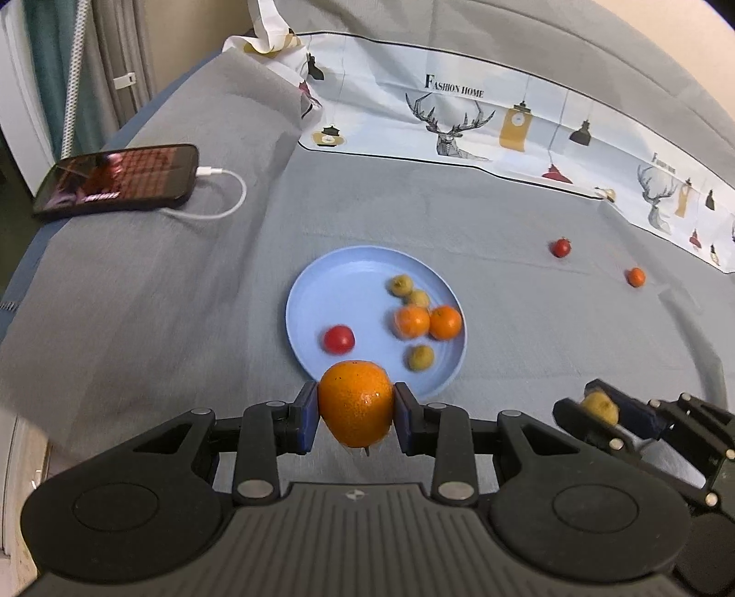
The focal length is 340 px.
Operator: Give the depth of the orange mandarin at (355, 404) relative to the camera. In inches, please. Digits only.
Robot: 5
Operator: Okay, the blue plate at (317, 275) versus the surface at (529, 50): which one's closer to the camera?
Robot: blue plate at (317, 275)
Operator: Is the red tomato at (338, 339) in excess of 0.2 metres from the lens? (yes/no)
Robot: Yes
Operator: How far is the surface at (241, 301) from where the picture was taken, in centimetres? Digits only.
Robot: 34
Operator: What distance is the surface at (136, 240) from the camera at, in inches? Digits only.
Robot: 8
